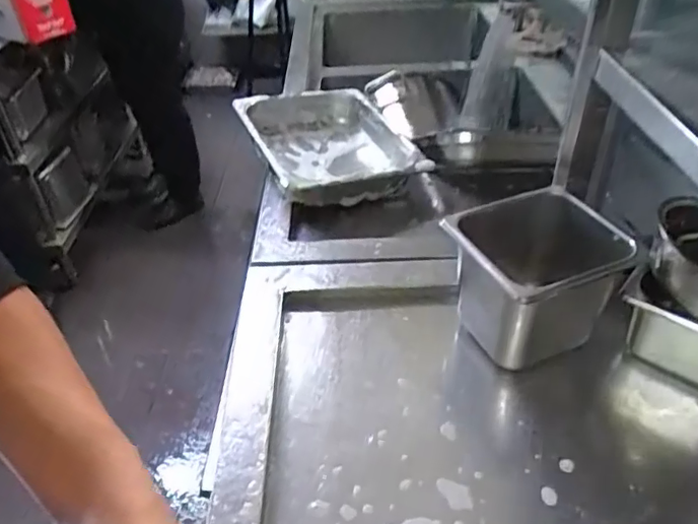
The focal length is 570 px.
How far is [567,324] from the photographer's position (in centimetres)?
71.3

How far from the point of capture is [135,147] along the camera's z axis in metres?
2.508

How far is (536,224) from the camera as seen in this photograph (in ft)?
2.284

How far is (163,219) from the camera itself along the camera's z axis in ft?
8.318

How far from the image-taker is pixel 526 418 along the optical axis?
0.637m

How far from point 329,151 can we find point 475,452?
2.168 ft

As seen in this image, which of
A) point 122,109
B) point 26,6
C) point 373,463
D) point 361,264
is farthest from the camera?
point 122,109

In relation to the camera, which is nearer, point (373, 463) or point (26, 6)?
point (373, 463)

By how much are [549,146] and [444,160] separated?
7.17 inches

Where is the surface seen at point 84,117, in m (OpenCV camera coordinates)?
(-1.120, -0.613, 2.430)

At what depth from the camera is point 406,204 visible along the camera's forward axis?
1.013 metres

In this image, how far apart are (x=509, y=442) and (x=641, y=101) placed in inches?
15.62

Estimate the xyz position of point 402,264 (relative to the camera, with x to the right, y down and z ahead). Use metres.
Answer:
(0.076, 0.004, 0.820)

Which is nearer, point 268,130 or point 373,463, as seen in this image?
point 373,463

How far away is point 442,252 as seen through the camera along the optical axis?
2.701 ft

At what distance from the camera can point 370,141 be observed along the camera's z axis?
1139 millimetres

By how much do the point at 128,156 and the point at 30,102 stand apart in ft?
2.279

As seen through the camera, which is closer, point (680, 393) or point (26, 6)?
point (680, 393)

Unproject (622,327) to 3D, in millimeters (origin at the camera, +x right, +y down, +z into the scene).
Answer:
(336, 80, 704)

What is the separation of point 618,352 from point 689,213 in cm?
18.5

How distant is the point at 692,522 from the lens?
54.2 cm

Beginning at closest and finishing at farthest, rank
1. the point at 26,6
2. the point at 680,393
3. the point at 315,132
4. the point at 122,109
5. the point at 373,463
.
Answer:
1. the point at 373,463
2. the point at 680,393
3. the point at 315,132
4. the point at 26,6
5. the point at 122,109

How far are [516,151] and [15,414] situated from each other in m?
0.883
